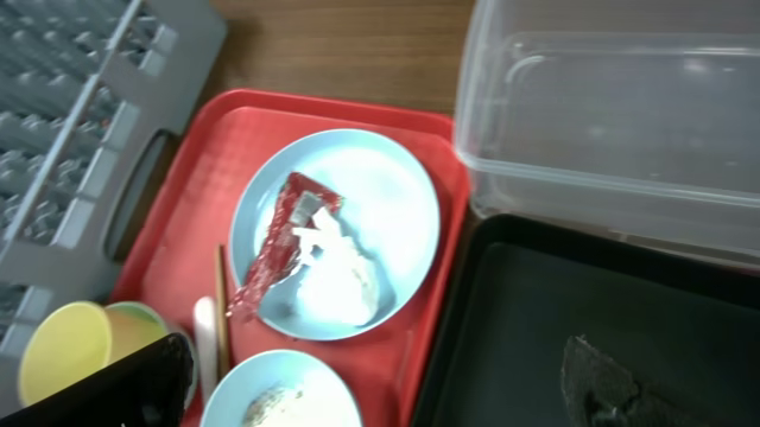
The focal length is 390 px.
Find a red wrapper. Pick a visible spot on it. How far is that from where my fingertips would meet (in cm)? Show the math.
Where the fingertips would meet: pixel (375, 354), depth ≈ 9.5 cm
Red wrapper: pixel (304, 196), depth ≈ 33.5 cm
Forward = object depth − fingertip depth = 33.5 − 9.5 = 24.0 cm
Right of the fingertips ≈ -6.2 cm
Down from the fingertips ≈ -4.9 cm
Distance = √(forward² + right² + down²) = √(24.0² + (-6.2)² + (-4.9)²) = 25.3 cm
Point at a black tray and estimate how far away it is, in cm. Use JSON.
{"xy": [555, 284], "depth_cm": 28.5}
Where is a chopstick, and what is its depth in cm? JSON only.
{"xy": [222, 338], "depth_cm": 32.9}
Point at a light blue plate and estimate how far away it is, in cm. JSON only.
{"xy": [354, 160], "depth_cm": 35.5}
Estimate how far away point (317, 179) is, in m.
0.360
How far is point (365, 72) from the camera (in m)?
0.399
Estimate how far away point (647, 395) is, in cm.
6.6
